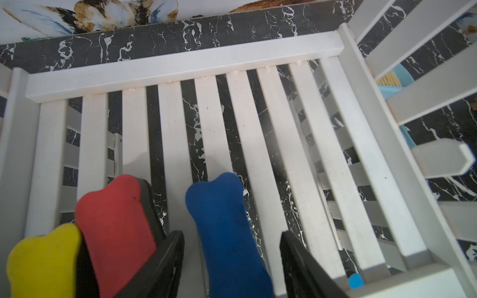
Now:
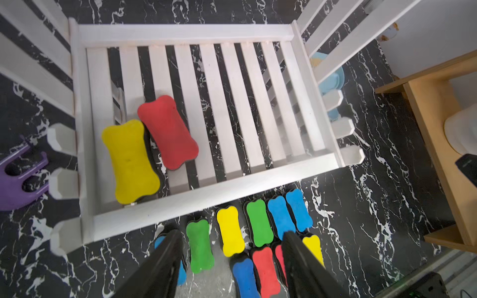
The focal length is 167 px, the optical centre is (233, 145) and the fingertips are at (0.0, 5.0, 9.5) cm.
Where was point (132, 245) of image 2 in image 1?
out of view
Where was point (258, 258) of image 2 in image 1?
out of view
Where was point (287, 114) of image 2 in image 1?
[343, 185]
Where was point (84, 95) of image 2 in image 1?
[18, 174]
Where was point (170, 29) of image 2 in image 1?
[152, 63]
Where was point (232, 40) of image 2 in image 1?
[244, 67]
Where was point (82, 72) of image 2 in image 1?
[21, 141]
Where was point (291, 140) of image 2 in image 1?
[354, 235]
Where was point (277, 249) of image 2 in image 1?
out of view
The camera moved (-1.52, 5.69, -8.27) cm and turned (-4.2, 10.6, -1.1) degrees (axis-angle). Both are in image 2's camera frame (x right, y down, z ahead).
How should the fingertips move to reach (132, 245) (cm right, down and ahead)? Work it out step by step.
Same point in image 1: out of view, so can't triangulate
Depth ≈ 26.3 cm
Right of the camera ≈ -15.9 cm
Down from the camera ≈ 14.9 cm
Offset = (right, down, depth) - fingertips = (-15.9, 14.9, 26.3) - (0.0, 5.0, 9.5) = (-15.9, 9.9, 16.8) cm
Would the fingertips close on that exact spot? no
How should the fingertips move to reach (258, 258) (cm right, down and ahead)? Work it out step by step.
Same point in image 1: out of view, so can't triangulate
Depth ≈ 28.5 cm
Right of the camera ≈ 4.3 cm
Down from the camera ≈ 18.1 cm
Offset = (right, down, depth) - fingertips = (4.3, 18.1, 28.5) - (0.0, 5.0, 9.5) = (4.3, 13.1, 19.0) cm
Would the fingertips close on that exact spot? no
